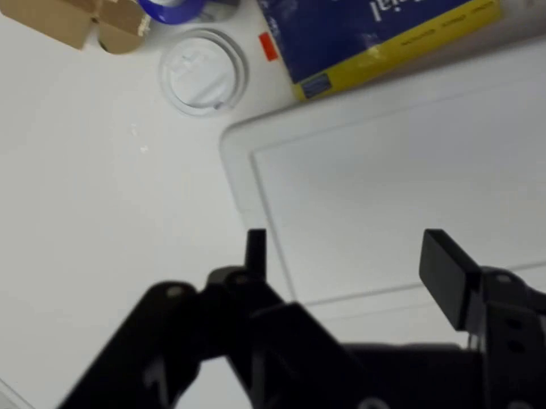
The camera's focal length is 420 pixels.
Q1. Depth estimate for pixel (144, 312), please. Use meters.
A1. 0.105 meters

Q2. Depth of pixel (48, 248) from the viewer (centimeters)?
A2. 54.3 centimeters

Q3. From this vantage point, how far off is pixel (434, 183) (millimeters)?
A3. 335 millimeters

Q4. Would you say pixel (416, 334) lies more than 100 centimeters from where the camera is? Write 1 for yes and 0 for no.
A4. 0

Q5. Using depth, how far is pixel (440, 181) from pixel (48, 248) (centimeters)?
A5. 48.2 centimeters

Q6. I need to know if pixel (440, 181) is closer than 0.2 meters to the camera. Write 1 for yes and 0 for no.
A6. 0

